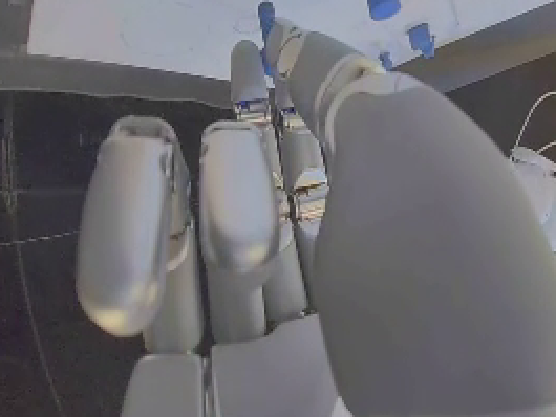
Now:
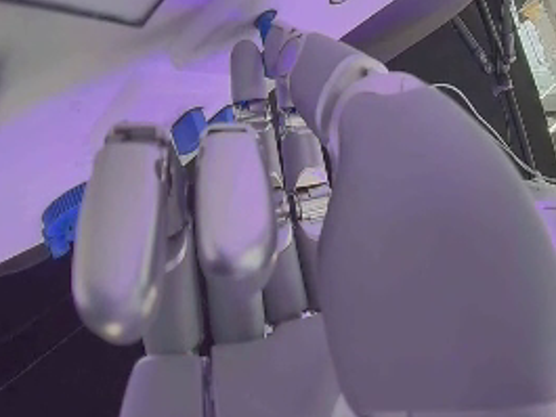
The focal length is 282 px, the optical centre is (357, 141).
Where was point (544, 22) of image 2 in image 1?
out of view
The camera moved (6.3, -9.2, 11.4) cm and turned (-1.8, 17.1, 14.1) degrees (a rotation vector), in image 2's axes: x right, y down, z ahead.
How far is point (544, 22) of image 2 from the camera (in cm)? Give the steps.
In image 1: out of view, so can't triangulate
Estimated depth ≈ 236.1 cm
